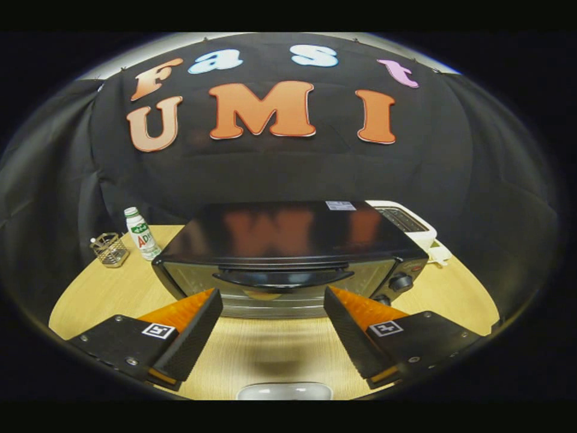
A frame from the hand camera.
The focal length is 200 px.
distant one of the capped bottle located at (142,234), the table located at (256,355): The capped bottle
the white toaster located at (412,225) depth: 0.444 meters
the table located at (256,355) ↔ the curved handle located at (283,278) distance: 0.197 meters
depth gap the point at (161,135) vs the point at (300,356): 0.468 meters
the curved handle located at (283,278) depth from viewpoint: 0.220 meters
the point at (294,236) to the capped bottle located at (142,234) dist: 0.489 meters
